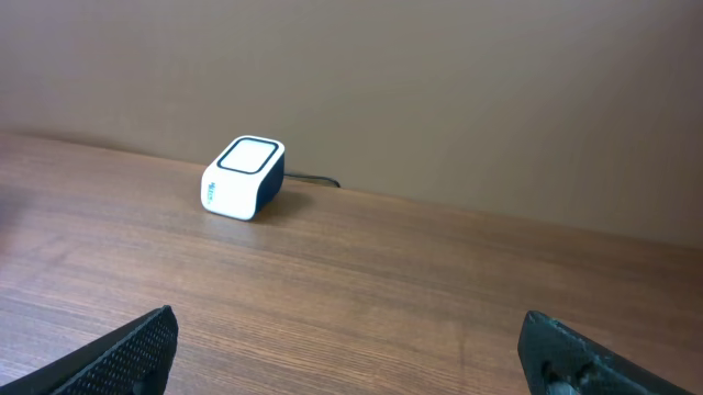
Relative to my fingers, the white barcode scanner is on my left.
The approach-axis offset between the TCP and the white barcode scanner is 15 inches.
